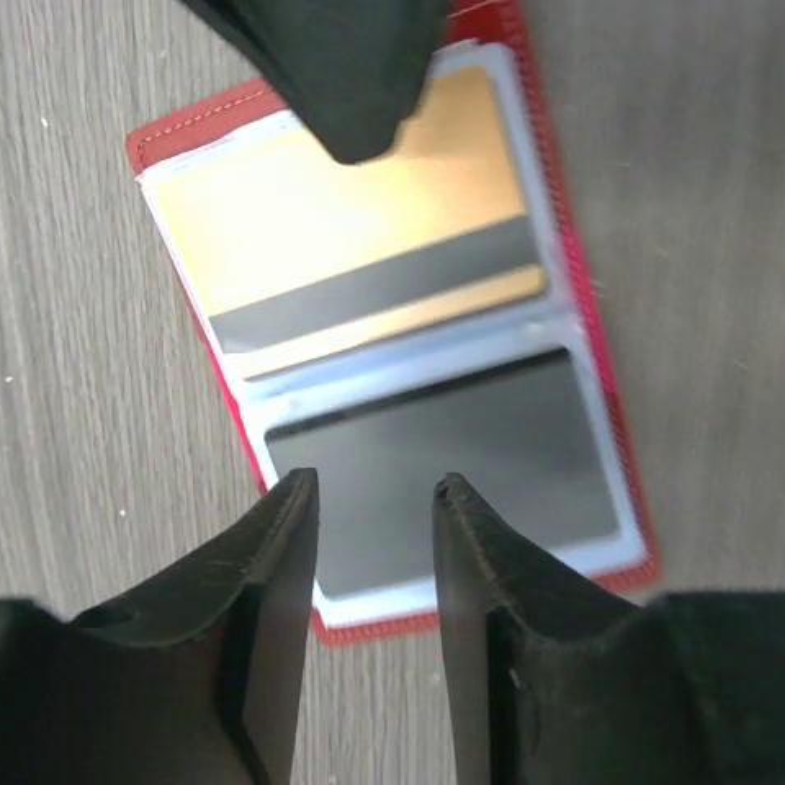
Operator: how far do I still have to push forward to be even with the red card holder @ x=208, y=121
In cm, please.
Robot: 8.8 centimetres
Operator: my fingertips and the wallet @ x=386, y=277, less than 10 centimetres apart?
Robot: yep
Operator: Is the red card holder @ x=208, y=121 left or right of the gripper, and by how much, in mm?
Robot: left: 42 millimetres
